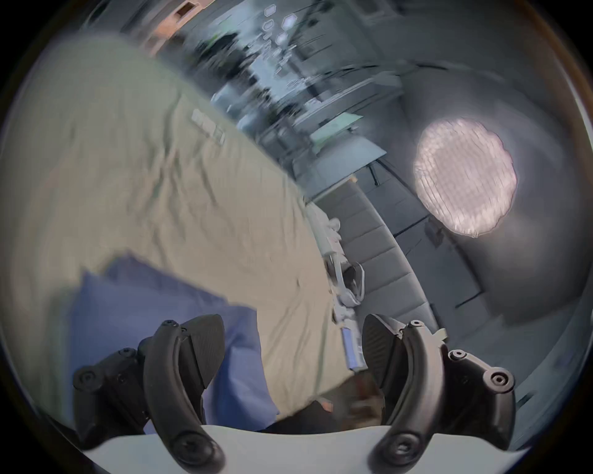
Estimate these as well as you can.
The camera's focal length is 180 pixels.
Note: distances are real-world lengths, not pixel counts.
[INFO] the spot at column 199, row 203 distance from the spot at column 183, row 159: 9.2 cm
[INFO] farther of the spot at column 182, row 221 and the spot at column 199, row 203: the spot at column 199, row 203
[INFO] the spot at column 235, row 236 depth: 21.0 cm
